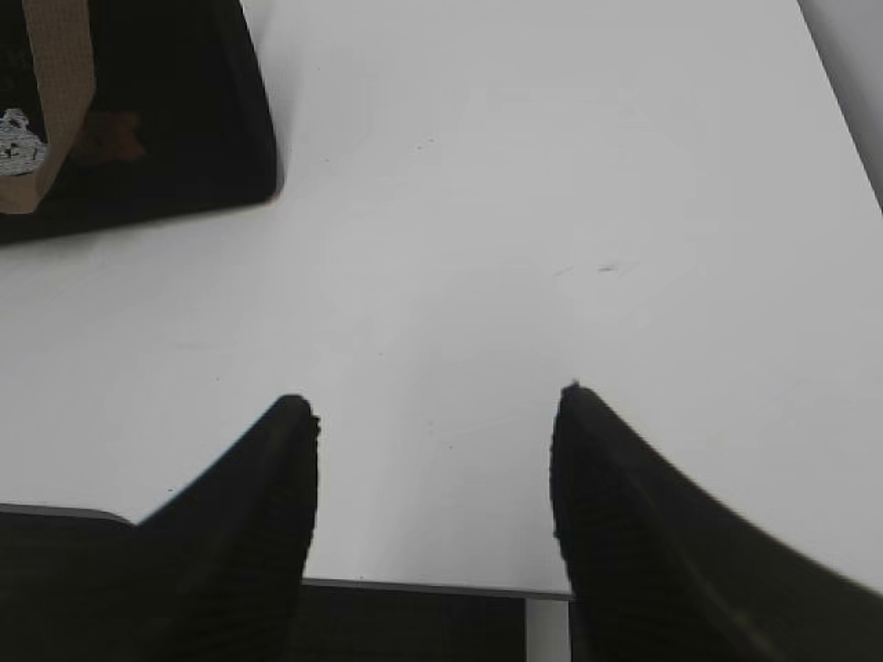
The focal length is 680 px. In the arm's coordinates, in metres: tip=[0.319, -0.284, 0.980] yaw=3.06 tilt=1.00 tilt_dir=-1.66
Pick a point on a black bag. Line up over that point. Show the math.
Black bag: pixel (131, 126)
Where the gripper would land: (425, 624)
Error right in the image ≈ -0.148 m
Error up in the image ≈ 0.225 m
Image right, in the arm's axes = (cos(yaw), sin(yaw)) = (cos(3.06), sin(3.06)) = (-0.997, 0.082)
Image up, in the arm's axes = (-sin(yaw), cos(yaw)) = (-0.082, -0.997)
Move = error right × image right + error up × image up = -0.148 × (-0.997, 0.082) + 0.225 × (-0.082, -0.997) = (0.129, -0.236) m
Goal = tip + move = (0.319, -0.284) + (0.129, -0.236) = (0.448, -0.520) m
Length of the move = √(0.129² + (-0.236)²) = 0.269 m
Already lined up (within 0.02 m)? 0.269 ≥ 0.02, so no
